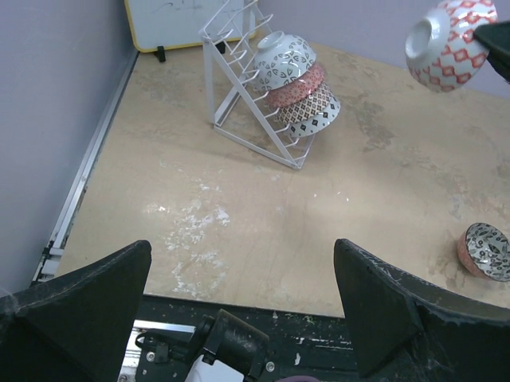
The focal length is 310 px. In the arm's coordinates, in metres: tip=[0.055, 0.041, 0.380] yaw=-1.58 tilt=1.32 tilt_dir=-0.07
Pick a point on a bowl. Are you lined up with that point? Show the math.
Bowl: pixel (445, 44)
Where the gripper would land, going straight down: (193, 321)
Gap right in the image ≈ 0.247 m
Gap up in the image ≈ 0.280 m
Image right, in the arm's axes = (cos(yaw), sin(yaw)) = (cos(-1.58), sin(-1.58)) = (-0.009, -1.000)
Image up, in the arm's axes = (-sin(yaw), cos(yaw)) = (1.000, -0.009)
Move = gap right × image right + gap up × image up = 0.247 × (-0.009, -1.000) + 0.280 × (1.000, -0.009) = (0.278, -0.250) m
Target = tip + move = (0.055, 0.041) + (0.278, -0.250) = (0.333, -0.209) m
Length of the move = √(0.278² + (-0.250)²) = 0.374 m
Lined up (within 0.02 m)? 0.374 ≥ 0.02, so no
